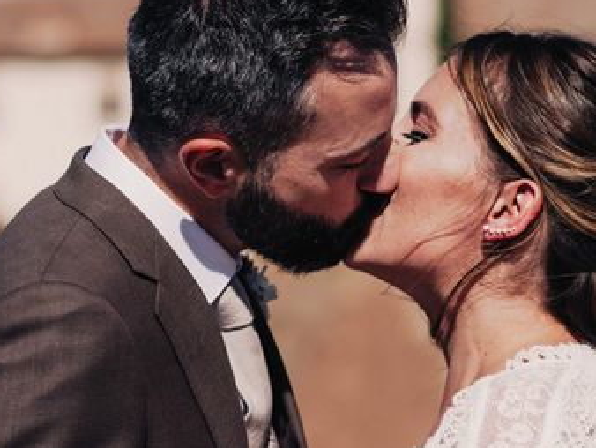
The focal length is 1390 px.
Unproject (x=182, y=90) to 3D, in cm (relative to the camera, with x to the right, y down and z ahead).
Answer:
(-22, -26, 271)

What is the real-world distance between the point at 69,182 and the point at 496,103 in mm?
975

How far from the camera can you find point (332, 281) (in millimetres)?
39546

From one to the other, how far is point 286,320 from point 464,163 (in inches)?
913

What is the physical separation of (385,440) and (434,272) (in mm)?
11924

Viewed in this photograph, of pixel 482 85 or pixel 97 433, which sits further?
pixel 482 85

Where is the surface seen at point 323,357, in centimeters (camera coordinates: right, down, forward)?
(40, 207, 2179)

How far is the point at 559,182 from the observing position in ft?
10.1

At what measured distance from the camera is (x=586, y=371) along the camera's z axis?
2952 mm

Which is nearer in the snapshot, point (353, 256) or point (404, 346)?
point (353, 256)

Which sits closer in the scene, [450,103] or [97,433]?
[97,433]

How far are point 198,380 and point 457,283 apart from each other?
78cm

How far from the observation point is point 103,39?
5748cm

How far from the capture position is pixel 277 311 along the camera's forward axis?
27.8 m

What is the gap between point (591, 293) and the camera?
3.15 metres

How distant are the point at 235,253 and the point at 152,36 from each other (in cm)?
52

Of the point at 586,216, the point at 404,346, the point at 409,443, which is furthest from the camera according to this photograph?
the point at 404,346

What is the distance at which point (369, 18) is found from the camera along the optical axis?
9.17 feet

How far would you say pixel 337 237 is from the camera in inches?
121

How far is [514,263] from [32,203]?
1.09 meters

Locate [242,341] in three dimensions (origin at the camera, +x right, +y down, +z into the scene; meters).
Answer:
(-0.12, 0.26, 3.06)

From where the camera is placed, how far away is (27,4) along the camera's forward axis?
6121cm

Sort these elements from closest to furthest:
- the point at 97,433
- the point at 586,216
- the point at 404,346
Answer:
the point at 97,433, the point at 586,216, the point at 404,346
